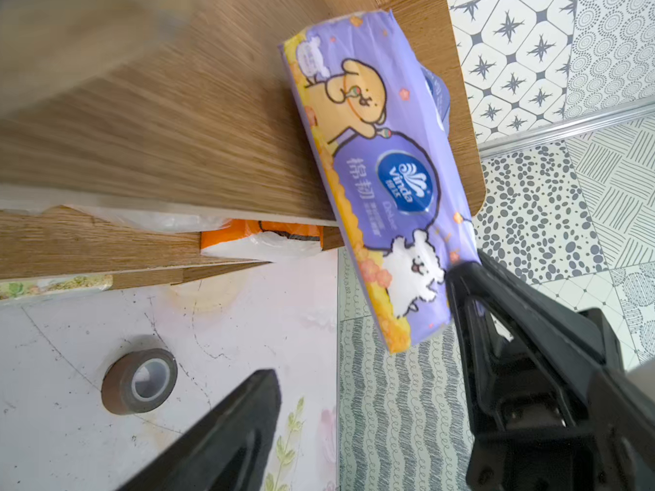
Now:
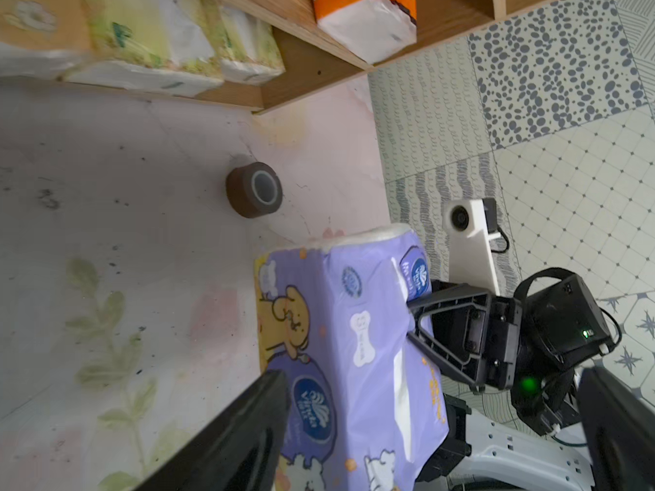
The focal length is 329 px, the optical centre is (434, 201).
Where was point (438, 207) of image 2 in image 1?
[392, 356]
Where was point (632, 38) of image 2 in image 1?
[591, 202]
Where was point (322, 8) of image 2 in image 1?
[206, 240]
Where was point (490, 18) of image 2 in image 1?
hidden
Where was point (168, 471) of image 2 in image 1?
on the gripper
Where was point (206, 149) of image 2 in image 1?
[91, 340]
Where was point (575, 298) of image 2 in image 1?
moved
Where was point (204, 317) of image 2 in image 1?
out of view
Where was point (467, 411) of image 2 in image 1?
out of view
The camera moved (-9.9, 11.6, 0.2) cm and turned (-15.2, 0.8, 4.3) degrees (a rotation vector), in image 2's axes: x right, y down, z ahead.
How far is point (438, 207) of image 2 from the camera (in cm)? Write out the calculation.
Same point in image 1: (392, 356)
Lens distortion: small, but non-square pixels can throw off triangulation
Depth ~ 81.9 cm
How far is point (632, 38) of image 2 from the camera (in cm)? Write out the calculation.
Same point in image 1: (591, 202)
Lens distortion: small, but non-square pixels can throw off triangulation
Depth ~ 72.6 cm
